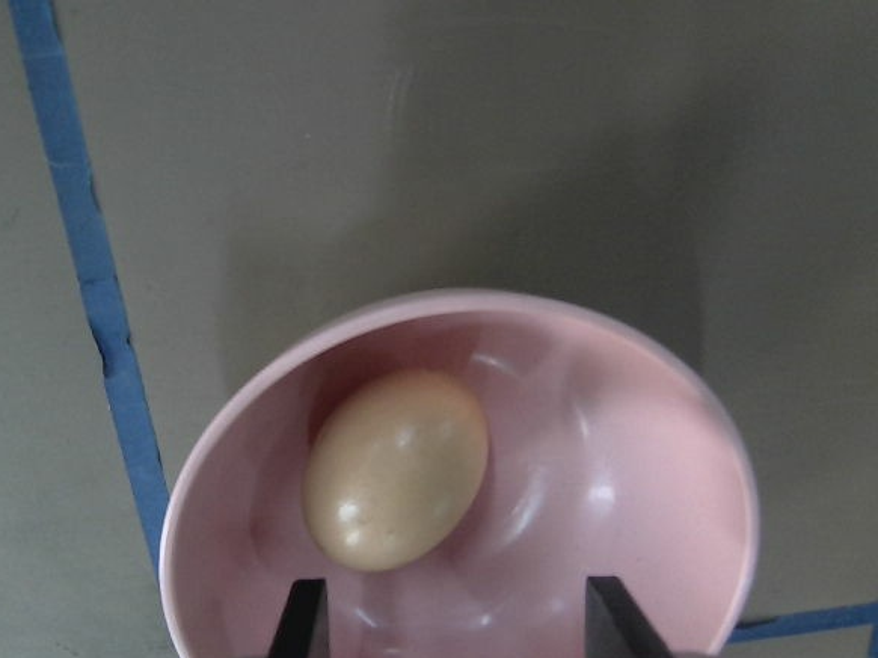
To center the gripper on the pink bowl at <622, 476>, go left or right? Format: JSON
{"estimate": "right"}

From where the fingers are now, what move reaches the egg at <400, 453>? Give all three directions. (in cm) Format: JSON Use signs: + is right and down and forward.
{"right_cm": -1.2, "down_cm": -3.4, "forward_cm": 1.6}

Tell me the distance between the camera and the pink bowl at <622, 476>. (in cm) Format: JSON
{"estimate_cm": 18.8}

